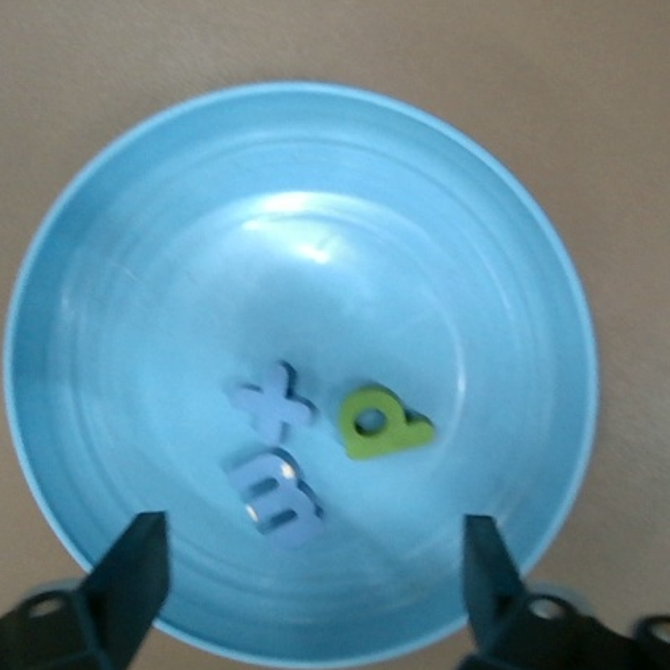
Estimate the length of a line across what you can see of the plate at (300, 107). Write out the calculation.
True size: about 19.6 cm
Edges: (76, 561), (522, 189)
Size in pixels = sqrt((522 - 76)^2 + (561 - 189)^2) = 581 px
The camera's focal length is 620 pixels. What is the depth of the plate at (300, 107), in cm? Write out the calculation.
Depth = focal length * true size / size in pixels = 620 * 19.6 / 581 = 20.9 cm
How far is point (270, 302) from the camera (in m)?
0.222
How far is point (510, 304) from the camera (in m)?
0.209
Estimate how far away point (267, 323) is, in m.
0.223
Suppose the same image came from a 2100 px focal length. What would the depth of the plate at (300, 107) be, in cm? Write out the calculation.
Depth = focal length * true size / size in pixels = 2100 * 19.6 / 581 = 70.8 cm
